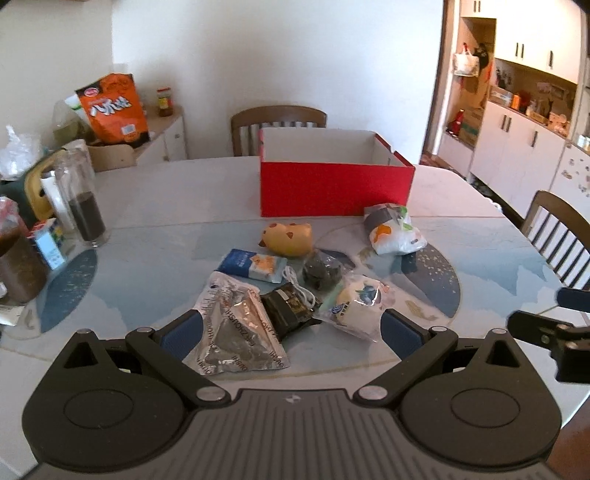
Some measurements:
If the orange snack bag located at x=111, y=105 were set centered on the yellow toy located at x=285, y=240, would some of the yellow toy located at x=285, y=240 still show around it when seen from above?
=> No
If a camera's view just spans the orange snack bag located at x=111, y=105, would the yellow toy located at x=285, y=240 at that same distance fit inside it too?
=> Yes
Which side of the image, left or right, is farther from the orange snack bag located at x=111, y=105?
=> Right
